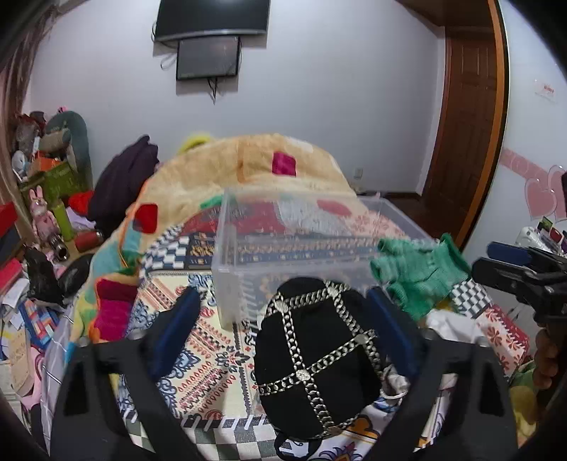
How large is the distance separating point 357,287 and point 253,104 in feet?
4.724

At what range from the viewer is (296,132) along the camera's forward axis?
4.845 ft

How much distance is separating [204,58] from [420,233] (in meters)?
1.434

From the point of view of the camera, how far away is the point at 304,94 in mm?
1327

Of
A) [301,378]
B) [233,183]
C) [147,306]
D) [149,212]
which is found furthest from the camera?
[233,183]

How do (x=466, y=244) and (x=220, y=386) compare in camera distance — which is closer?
(x=220, y=386)

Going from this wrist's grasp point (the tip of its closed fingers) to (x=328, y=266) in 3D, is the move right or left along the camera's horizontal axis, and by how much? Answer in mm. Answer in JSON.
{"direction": "right", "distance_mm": 36}

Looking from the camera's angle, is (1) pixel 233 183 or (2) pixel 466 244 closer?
(1) pixel 233 183

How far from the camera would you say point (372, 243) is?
35.0 centimetres

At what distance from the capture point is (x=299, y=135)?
1.496 metres

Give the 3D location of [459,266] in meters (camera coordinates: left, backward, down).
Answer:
(-0.182, -0.169, 0.039)

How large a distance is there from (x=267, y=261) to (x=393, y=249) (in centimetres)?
16.0

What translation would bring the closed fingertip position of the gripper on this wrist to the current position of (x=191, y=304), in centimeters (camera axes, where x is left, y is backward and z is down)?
(4.2, 4.2, 0.0)

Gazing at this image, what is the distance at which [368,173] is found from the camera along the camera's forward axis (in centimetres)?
182.3

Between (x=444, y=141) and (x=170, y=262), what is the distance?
2358 millimetres

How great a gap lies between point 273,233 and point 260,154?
0.425m

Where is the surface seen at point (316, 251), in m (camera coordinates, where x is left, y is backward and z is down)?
(-0.047, -0.314, 0.033)

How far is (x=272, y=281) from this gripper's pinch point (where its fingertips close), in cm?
3.7

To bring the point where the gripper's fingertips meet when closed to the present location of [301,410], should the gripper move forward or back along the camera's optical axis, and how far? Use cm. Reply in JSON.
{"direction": "back", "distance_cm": 3.4}

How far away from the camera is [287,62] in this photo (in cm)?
116.6

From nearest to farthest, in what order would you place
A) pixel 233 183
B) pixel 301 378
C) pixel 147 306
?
pixel 301 378, pixel 147 306, pixel 233 183

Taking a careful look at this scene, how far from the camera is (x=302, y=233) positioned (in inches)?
14.36

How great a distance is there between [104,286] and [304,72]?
62.65 inches

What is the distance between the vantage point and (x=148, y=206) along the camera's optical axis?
52.9 cm

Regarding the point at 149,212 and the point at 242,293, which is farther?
the point at 149,212

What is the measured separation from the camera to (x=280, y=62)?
45.54 inches

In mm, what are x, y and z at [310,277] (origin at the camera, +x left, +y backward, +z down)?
(-21, -168, 38)
